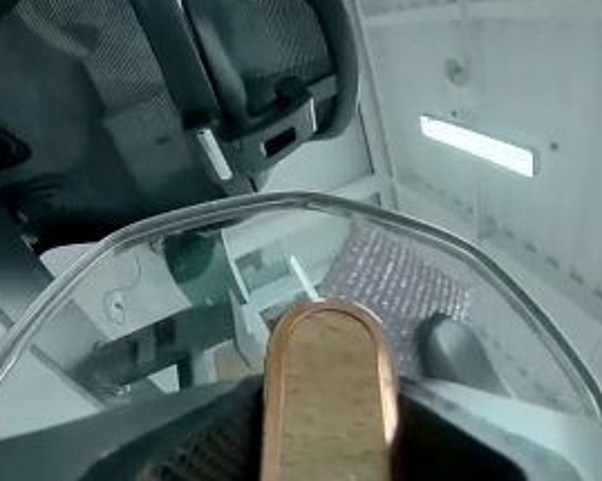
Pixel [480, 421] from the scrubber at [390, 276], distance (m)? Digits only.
0.12
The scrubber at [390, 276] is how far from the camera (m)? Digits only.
0.18
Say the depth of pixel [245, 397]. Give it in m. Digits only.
0.09
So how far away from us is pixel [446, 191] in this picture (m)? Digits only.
3.39
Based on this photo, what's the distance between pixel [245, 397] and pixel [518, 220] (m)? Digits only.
3.01
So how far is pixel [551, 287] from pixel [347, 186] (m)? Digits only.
2.59
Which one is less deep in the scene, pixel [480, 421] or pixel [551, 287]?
pixel [480, 421]
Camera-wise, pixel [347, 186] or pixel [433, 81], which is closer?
pixel [433, 81]
